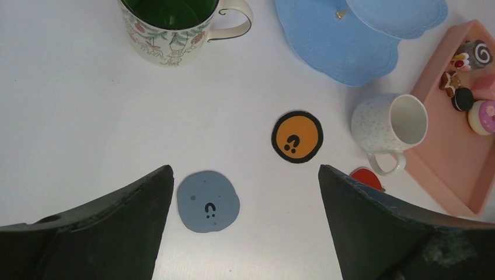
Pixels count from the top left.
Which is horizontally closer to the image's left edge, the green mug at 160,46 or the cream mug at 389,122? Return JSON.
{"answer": "the green mug"}
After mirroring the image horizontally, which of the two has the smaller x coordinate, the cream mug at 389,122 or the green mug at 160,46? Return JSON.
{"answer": "the cream mug"}
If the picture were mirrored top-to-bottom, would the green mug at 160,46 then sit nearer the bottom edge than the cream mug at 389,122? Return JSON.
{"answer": "yes"}
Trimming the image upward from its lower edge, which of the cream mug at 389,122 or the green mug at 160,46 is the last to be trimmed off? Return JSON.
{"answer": "the green mug"}
